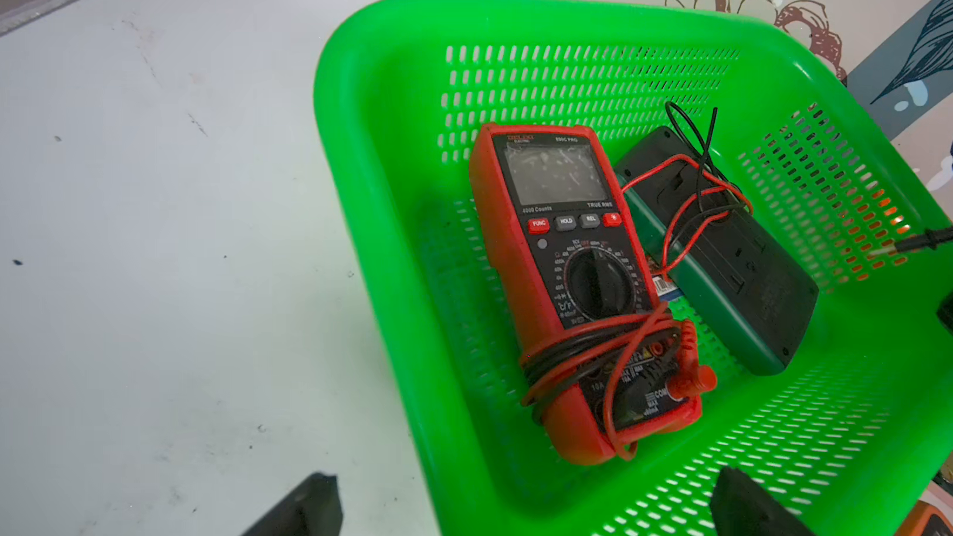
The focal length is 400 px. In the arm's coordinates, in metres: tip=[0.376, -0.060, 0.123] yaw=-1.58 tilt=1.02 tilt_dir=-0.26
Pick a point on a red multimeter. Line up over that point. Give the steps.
Red multimeter: at (576, 292)
Spot straight below the gripper: (504, 487)
Offset right in the image ≈ 0.047 m
Offset up in the image ≈ 0.078 m
Image right, in the arm's axes = (cos(yaw), sin(yaw)) = (cos(-1.58), sin(-1.58)) = (-0.009, -1.000)
Image up, in the arm's axes = (-sin(yaw), cos(yaw)) = (1.000, -0.009)
Move = offset right · image right + offset up · image up = 0.047 · (-0.009, -1.000) + 0.078 · (1.000, -0.009) = (0.078, -0.048) m
New position = tip + move = (0.376, -0.060) + (0.078, -0.048) = (0.454, -0.108) m
Distance to move = √(0.078² + (-0.048)²) = 0.092 m
Already lined up (within 0.02 m)? 0.092 ≥ 0.02, so no
